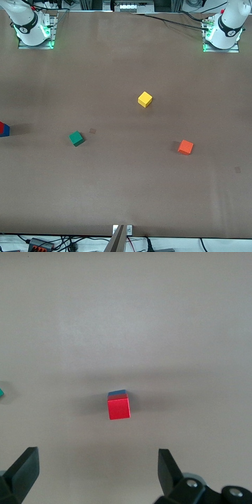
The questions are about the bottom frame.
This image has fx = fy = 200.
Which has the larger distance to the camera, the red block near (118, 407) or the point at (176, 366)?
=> point at (176, 366)
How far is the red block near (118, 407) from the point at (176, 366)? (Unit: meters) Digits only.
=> 0.205
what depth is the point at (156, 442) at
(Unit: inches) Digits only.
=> 23.6
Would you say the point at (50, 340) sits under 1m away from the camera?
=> yep
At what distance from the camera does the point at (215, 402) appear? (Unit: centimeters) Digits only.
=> 58.7
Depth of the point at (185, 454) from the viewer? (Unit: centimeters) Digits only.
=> 61.0
